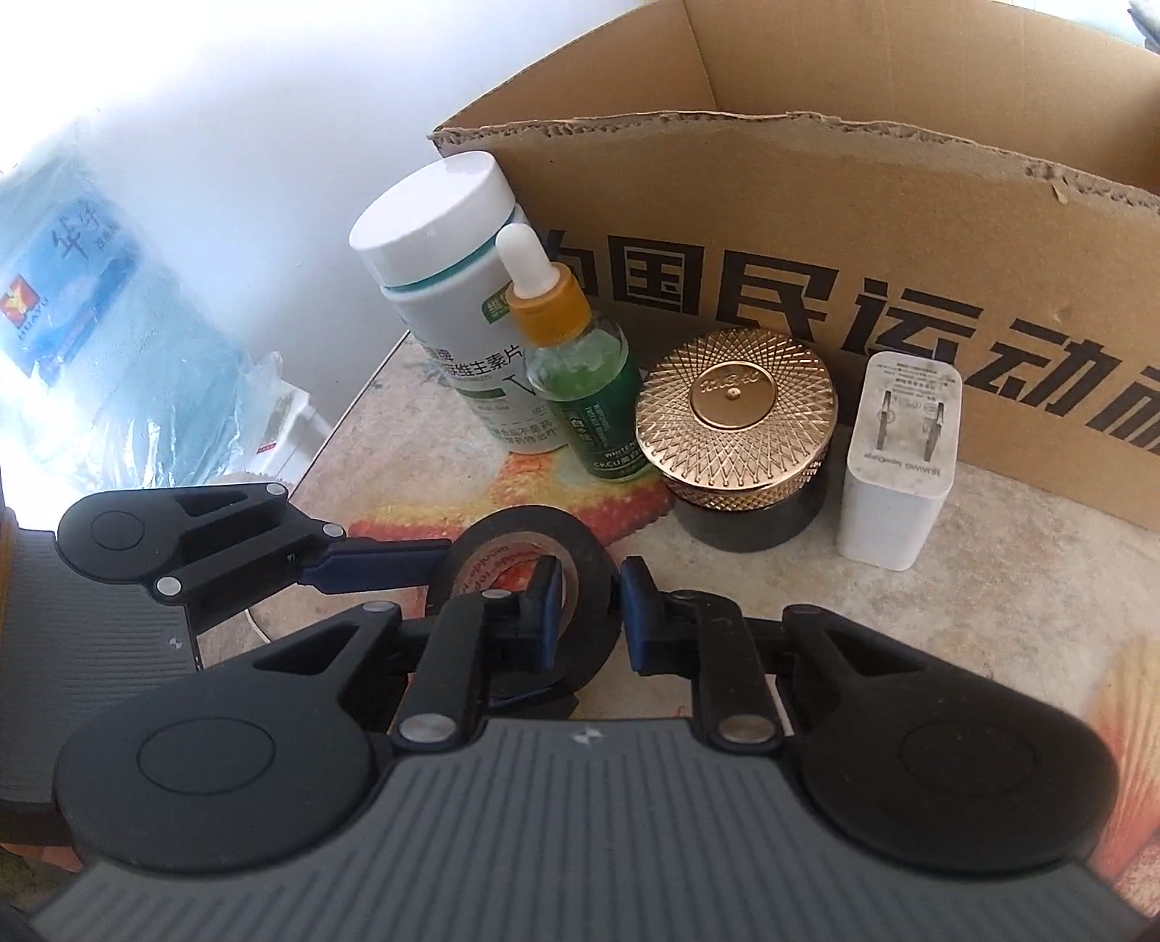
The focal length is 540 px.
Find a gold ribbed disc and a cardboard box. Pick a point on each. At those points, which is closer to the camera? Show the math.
Gold ribbed disc: pixel (739, 410), depth ≈ 14.0 cm
Cardboard box: pixel (900, 220), depth ≈ 9.9 cm
Depths: 9.9 < 14.0
Closer to the camera: cardboard box
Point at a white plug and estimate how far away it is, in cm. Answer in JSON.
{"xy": [904, 443], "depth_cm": 11.5}
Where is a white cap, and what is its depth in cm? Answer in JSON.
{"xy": [453, 204], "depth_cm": 13.2}
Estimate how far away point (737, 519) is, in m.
0.145
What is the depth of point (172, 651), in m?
0.092
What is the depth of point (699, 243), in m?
0.142
